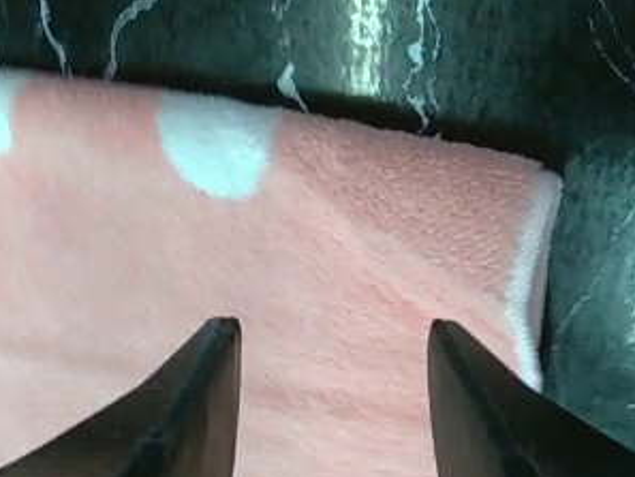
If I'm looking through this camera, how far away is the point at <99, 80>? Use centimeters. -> 23.6 cm from the camera.
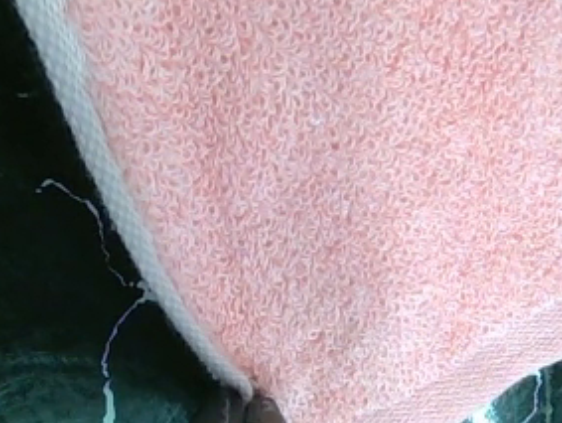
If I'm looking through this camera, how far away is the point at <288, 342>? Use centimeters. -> 14.0 cm from the camera.
